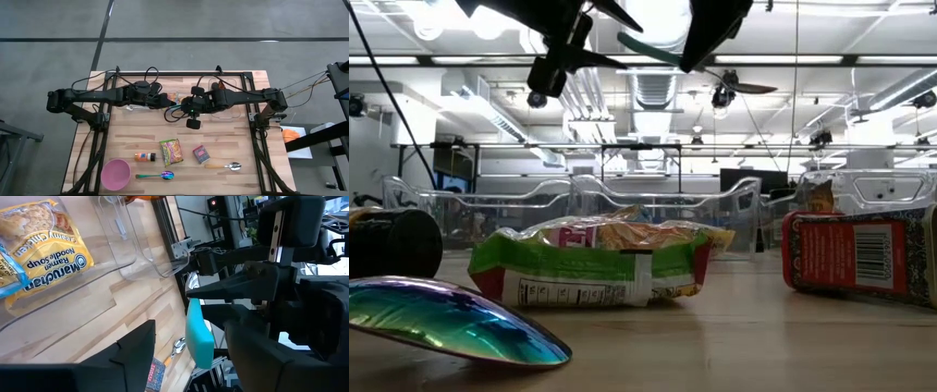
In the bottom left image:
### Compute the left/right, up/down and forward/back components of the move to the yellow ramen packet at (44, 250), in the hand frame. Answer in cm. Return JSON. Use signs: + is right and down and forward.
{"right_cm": -17.9, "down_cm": -3.3, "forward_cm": 13.3}

